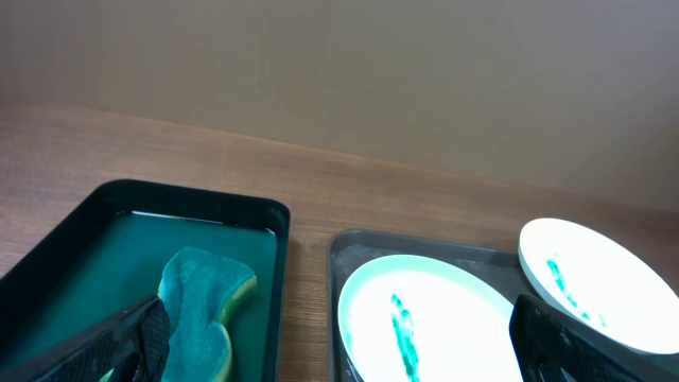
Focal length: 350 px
How far to the side of the end effector does the green sponge lie? -> Left 103 millimeters.
How far forward, along the gripper's axis, is the green sponge from the tips of the jaws? -> 139 millimeters.
